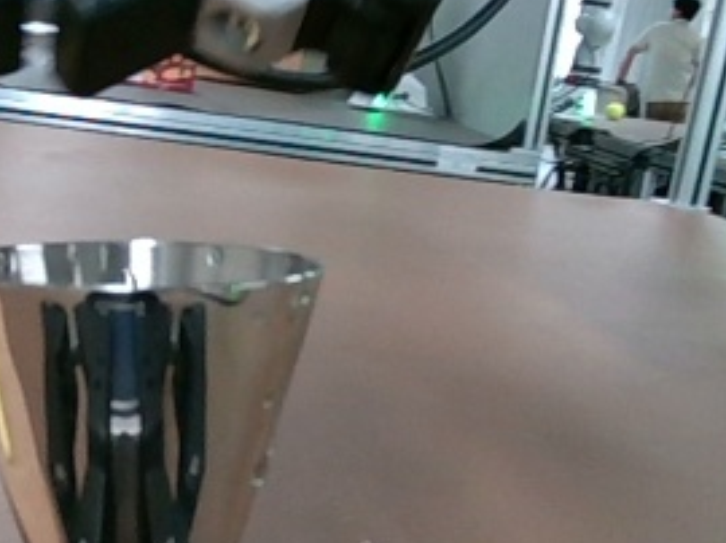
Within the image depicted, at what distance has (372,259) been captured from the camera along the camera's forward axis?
86.8 centimetres

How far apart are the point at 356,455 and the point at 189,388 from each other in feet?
1.14

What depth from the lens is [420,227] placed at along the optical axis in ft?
3.48

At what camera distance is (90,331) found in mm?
102

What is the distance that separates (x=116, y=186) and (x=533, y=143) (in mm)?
1279

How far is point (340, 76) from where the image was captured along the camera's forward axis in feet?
0.78

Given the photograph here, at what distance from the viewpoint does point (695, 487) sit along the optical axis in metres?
0.48

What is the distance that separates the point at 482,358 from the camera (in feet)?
2.06

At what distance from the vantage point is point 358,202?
3.816 feet

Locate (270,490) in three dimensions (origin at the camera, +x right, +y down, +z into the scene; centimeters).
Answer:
(-3.6, 8.4, 39.8)

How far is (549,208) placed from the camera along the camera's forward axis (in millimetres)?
1356

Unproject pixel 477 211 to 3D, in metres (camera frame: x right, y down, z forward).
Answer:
(0.126, -0.070, 1.231)

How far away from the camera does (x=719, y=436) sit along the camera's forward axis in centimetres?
56.2

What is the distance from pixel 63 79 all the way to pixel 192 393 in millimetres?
128

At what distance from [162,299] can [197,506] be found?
0.95 inches

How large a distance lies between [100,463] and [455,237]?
94.0 cm

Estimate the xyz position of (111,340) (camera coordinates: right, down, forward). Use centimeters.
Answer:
(-2.5, 0.7, 10.3)
